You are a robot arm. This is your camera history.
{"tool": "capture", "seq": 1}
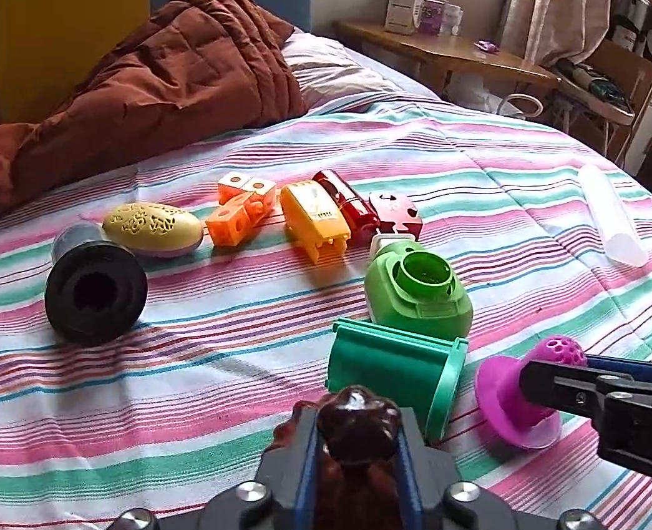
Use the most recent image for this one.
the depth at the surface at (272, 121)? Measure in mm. 410
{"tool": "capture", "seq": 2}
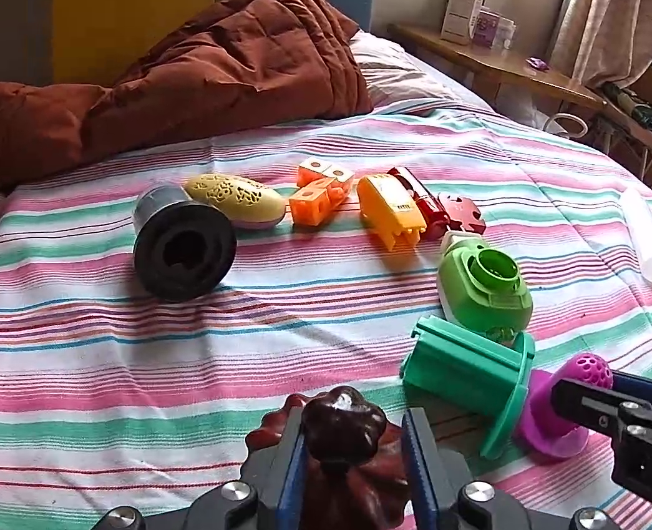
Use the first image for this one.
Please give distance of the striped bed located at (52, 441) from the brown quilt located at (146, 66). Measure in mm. 400
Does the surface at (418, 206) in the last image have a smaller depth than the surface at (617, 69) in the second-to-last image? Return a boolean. true
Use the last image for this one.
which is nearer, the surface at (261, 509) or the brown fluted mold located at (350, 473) surface at (261, 509)
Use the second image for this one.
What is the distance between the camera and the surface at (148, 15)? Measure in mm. 642
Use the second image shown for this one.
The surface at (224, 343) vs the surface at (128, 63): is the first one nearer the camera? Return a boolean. true
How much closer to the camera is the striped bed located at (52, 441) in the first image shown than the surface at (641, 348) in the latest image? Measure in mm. 74
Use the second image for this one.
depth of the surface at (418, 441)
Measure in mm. 93
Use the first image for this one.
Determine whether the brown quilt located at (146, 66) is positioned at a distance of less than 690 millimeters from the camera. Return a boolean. true
